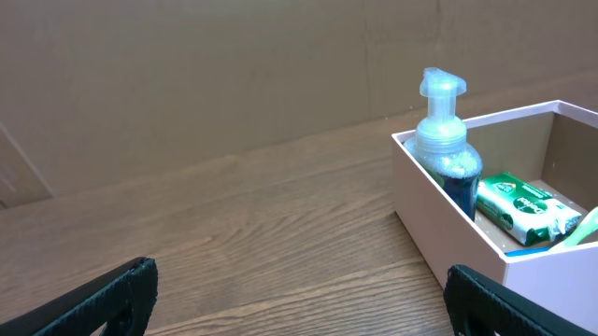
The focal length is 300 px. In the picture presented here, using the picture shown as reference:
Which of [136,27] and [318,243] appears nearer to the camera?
[318,243]

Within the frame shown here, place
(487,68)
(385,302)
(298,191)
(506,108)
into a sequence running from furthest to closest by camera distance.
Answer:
(487,68), (506,108), (298,191), (385,302)

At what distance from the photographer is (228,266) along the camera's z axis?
34.3cm

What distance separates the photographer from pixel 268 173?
0.517m

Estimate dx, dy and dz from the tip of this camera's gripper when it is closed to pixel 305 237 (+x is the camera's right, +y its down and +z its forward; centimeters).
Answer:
(0.7, 4.8, 26.6)

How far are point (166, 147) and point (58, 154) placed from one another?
194 mm

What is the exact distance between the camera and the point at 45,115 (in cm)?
52.2

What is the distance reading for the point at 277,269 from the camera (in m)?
0.327

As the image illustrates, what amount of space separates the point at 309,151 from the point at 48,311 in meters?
0.503

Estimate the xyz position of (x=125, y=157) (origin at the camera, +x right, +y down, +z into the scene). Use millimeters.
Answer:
(-335, -23, 580)

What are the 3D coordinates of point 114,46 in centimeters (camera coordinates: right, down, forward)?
(-30.2, -20.0, 49.0)

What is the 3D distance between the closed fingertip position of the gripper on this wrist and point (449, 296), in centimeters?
4.8

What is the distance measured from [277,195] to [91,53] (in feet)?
1.258

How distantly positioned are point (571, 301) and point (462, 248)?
6.4cm

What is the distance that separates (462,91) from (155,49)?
47.2 centimetres

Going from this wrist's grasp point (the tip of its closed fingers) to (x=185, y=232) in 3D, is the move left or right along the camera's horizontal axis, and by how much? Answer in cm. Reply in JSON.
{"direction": "left", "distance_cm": 15.5}

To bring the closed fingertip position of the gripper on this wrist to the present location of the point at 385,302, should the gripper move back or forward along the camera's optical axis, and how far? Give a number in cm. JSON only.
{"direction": "forward", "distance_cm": 17.3}

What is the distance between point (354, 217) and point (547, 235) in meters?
0.189

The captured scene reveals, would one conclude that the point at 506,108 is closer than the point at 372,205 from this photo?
No

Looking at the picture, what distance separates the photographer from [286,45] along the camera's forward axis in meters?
0.534

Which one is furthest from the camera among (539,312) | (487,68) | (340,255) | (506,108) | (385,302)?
(487,68)

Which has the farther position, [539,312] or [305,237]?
[305,237]

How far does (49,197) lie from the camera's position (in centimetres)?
59.4

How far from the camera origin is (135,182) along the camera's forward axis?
0.586 meters

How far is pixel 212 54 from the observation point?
0.520 m

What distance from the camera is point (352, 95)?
59.8 cm

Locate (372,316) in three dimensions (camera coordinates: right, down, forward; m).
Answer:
(0.062, 0.127, 0.259)
